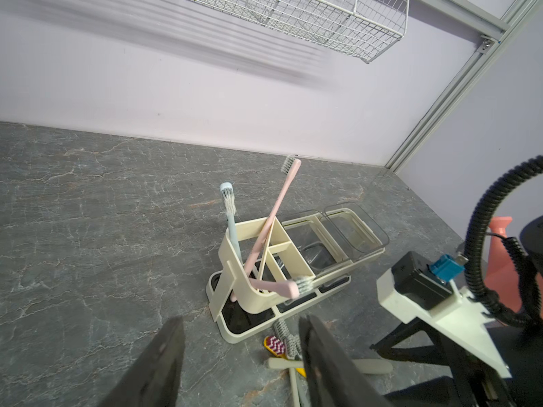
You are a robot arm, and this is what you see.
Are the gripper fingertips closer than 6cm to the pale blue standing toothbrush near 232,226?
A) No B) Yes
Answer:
A
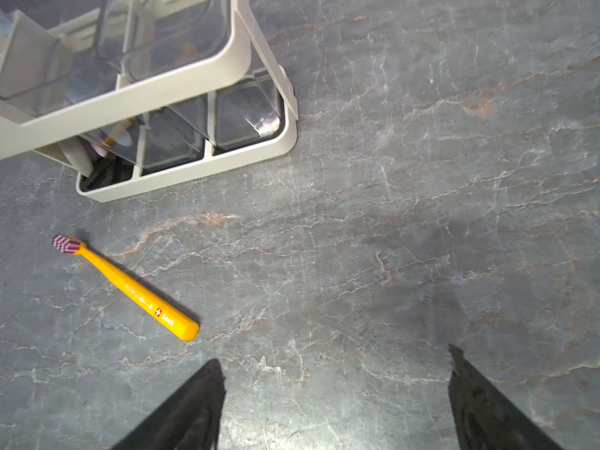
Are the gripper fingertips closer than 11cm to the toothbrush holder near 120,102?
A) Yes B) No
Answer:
B
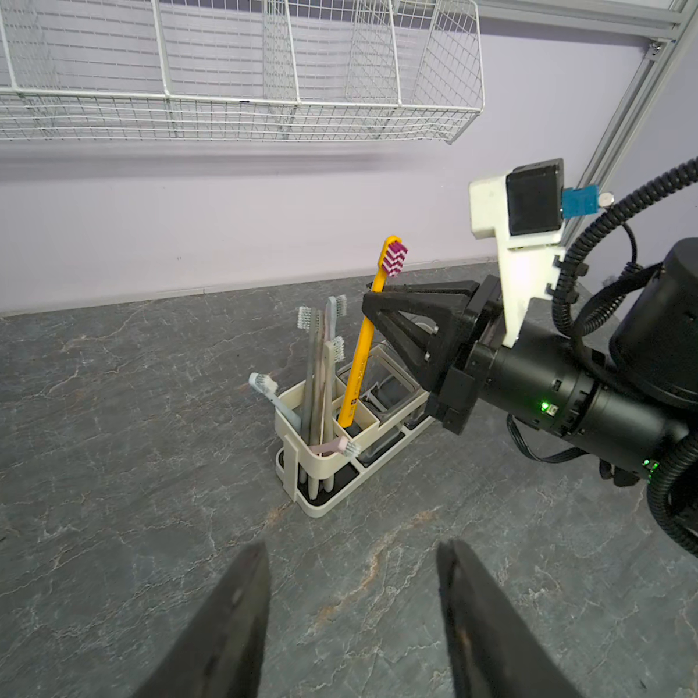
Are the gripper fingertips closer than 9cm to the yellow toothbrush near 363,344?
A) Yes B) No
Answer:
B
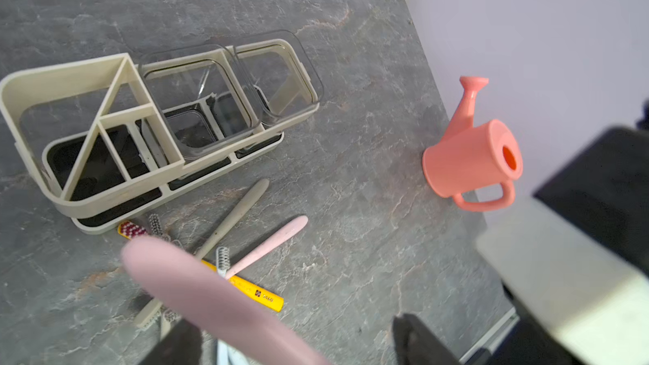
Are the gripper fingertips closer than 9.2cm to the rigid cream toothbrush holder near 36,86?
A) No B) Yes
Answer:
A
